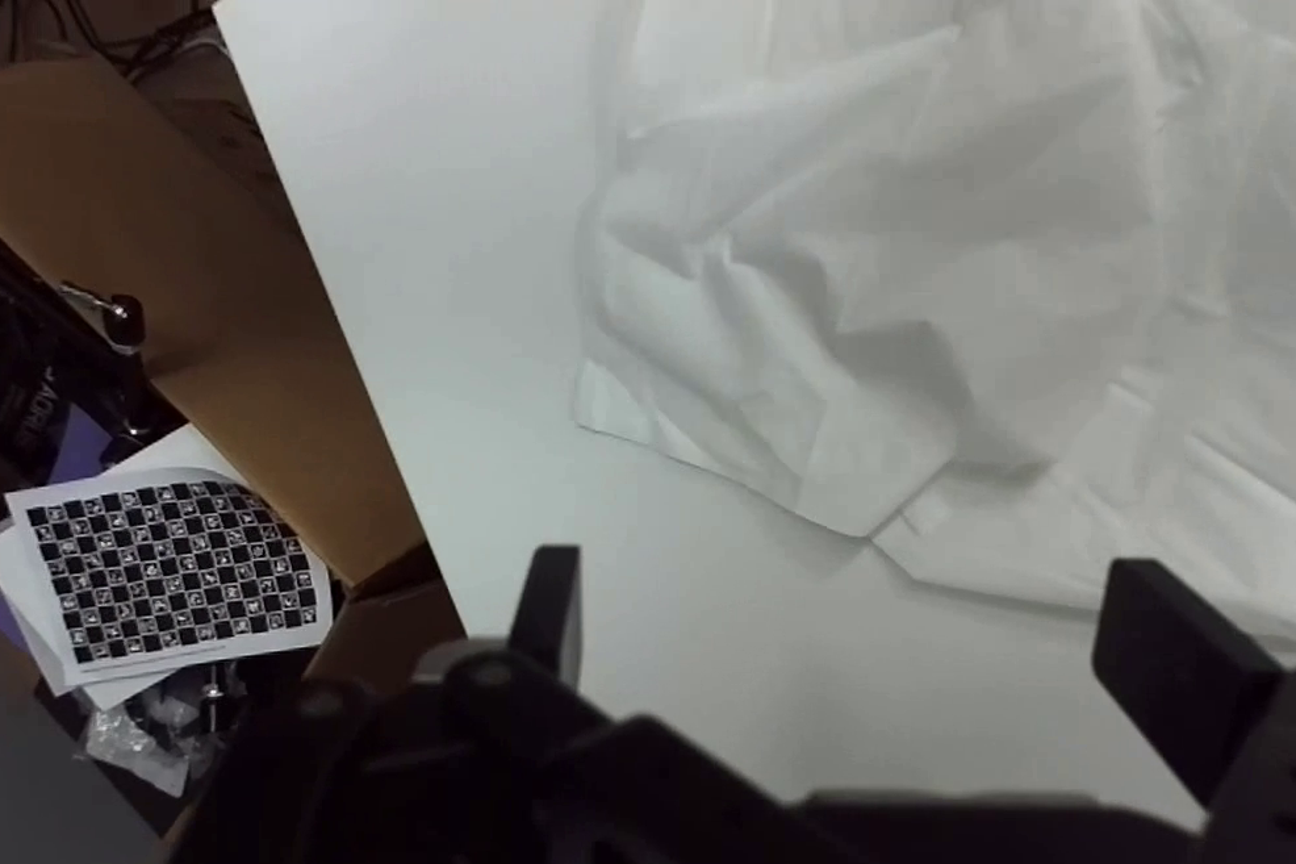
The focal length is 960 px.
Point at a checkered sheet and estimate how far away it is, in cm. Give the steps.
Location: (174, 567)
Endpoints: (157, 471), (188, 663)
Size in the image = sqrt((188 - 157)^2 + (663 - 471)^2) = 194 px
Real size: about 20.4 cm
Depth = focal length * real size / size in the image = 960 * 20.4 / 194 = 100.9 cm
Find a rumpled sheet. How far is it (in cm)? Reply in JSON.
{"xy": [999, 262], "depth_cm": 32.3}
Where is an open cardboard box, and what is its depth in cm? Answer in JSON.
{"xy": [213, 303], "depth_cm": 101.4}
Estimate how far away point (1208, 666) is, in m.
0.129
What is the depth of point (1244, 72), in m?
0.284
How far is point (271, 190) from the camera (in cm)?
122.8
